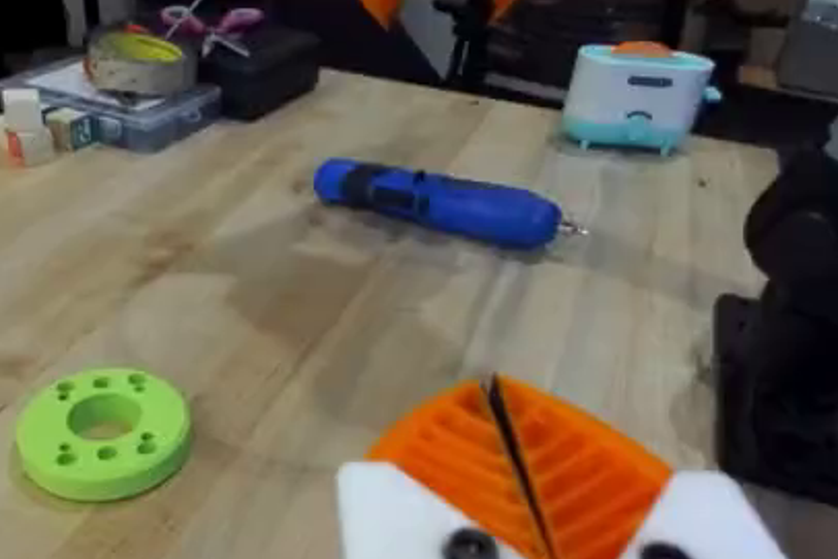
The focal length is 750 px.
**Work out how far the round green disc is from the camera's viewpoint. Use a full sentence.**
Looking through the camera, the round green disc is about 16.1 inches away.

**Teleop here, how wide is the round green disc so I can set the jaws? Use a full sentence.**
The round green disc measures 3.3 inches across.

